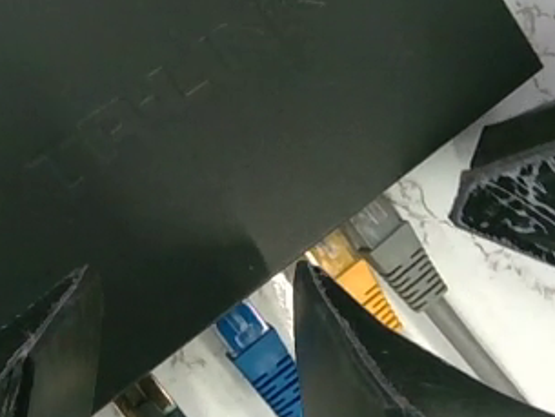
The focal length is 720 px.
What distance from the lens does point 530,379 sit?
0.720 feet

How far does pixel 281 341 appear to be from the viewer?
0.179 meters

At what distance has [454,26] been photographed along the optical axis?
17.9 centimetres

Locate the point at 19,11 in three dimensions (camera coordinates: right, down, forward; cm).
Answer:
(-5.6, -4.3, 14.9)

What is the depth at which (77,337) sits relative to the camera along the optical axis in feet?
0.378

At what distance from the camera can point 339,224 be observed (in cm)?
17.3

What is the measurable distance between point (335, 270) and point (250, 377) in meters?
0.034

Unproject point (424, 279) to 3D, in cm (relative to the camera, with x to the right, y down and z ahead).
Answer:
(3.7, 1.8, 18.9)

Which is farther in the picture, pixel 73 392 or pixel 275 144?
pixel 275 144

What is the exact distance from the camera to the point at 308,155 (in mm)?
169

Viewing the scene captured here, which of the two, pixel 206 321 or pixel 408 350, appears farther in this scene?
pixel 206 321

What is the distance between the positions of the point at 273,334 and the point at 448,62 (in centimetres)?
7.9

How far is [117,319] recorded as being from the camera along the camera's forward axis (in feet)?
0.517

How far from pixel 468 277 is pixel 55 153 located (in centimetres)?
12.3

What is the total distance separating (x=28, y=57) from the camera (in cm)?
15.0

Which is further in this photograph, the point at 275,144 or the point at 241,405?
the point at 241,405

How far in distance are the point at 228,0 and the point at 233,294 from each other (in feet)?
0.221
